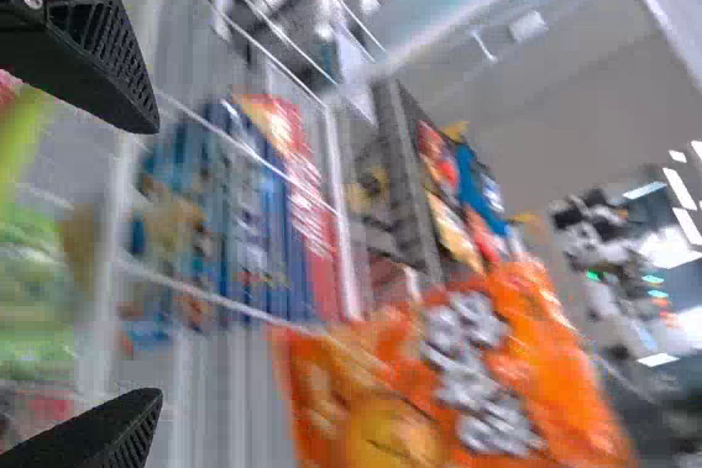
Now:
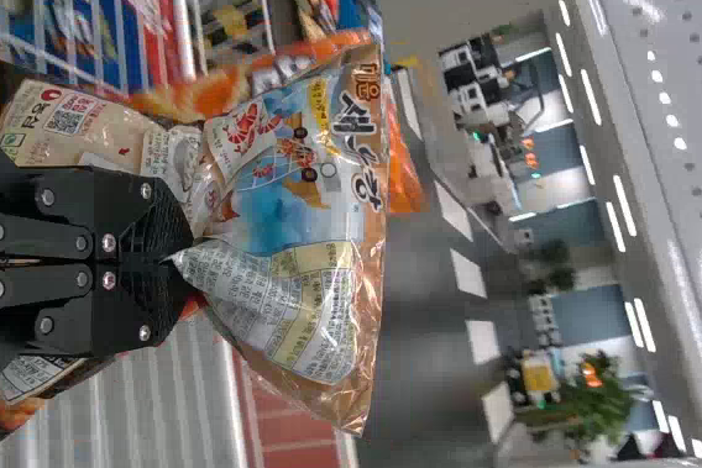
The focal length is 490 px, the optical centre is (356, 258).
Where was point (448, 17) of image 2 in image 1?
[560, 174]
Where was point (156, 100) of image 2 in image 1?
[333, 341]
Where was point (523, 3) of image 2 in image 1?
[639, 155]
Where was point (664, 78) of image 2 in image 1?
out of view
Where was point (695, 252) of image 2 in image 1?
out of view
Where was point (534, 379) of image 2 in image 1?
out of view
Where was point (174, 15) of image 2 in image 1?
[336, 235]
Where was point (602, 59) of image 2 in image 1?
out of view
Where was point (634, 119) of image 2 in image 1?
out of view
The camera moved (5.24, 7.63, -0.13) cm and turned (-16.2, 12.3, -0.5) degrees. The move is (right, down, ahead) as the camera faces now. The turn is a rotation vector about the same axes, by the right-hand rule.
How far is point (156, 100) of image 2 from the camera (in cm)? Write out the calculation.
Same point in image 1: (333, 341)
Lens distortion: small
Without the rotation = (333, 341) rotated by (16.2, -12.3, 0.5) degrees = (225, 201)
Parallax in y = 201 − 100 = 101 px
Pixels from centre = 201 − 258 = -57 px
Depth = (focal length × move down − pixels from centre × move ahead) ÷ parallax = (490 × 7.63 − (-57) × (-0.13)) ÷ 101 = (3738.7 − 7.41) ÷ 101 = 3731.29 ÷ 101 = 36.9 cm
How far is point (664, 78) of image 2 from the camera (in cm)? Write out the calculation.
Same point in image 1: out of view, so can't triangulate
Depth by eye ≈ 31.0 cm
